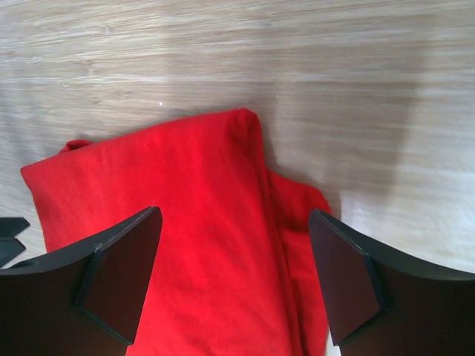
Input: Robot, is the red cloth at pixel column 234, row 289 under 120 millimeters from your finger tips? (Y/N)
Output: Y.
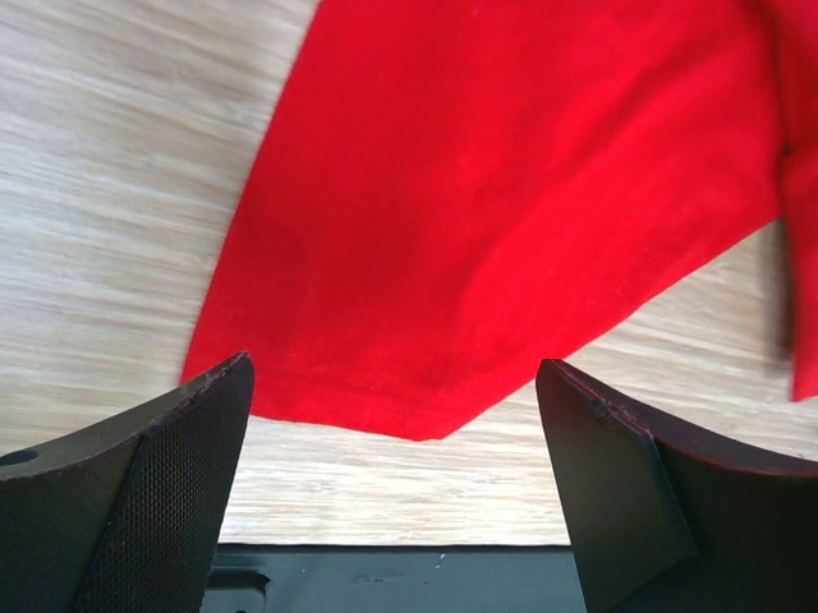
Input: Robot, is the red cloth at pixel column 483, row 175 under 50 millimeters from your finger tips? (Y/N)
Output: N.
